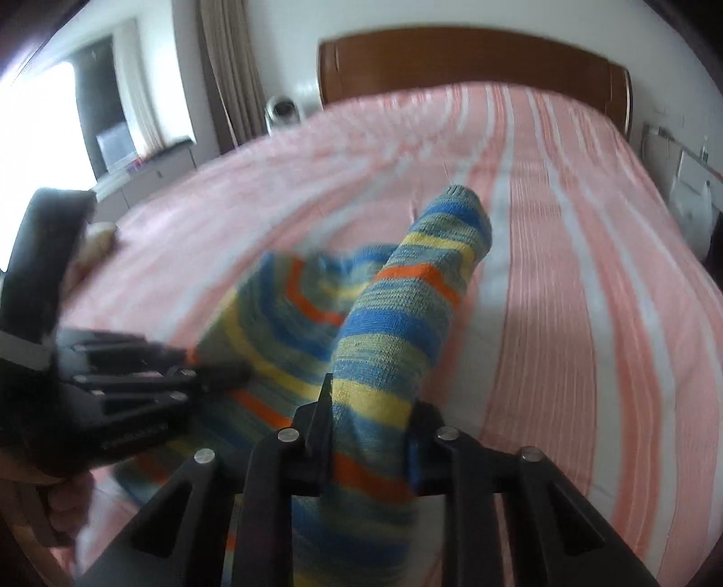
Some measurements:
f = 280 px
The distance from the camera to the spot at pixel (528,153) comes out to 57 cm.
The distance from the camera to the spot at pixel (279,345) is 17 cm.
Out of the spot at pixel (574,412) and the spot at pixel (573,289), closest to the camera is the spot at pixel (574,412).
